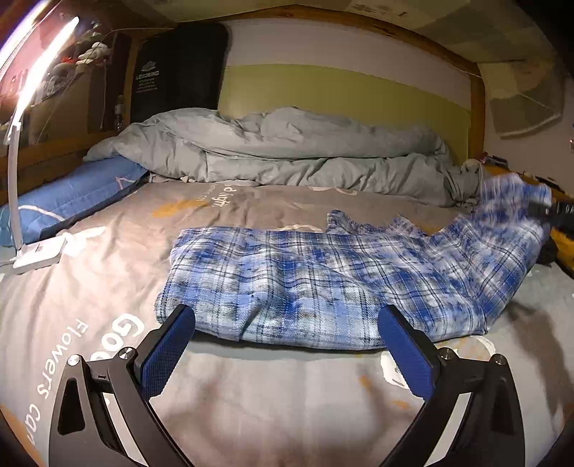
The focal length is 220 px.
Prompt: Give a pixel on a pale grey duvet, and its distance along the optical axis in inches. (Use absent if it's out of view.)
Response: x=287, y=151, 25.1 inches

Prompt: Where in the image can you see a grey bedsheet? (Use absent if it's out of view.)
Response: x=251, y=395

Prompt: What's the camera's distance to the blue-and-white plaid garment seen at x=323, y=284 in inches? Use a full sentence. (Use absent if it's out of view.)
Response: As far as I can tell, the blue-and-white plaid garment seen at x=323, y=284 is 7.8 inches from the camera.

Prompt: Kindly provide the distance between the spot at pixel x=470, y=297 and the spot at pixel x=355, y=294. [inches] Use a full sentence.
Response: The actual distance between the spot at pixel x=470, y=297 and the spot at pixel x=355, y=294 is close to 6.3 inches.

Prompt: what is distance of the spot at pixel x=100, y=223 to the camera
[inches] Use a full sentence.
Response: The spot at pixel x=100, y=223 sits 14.1 inches from the camera.

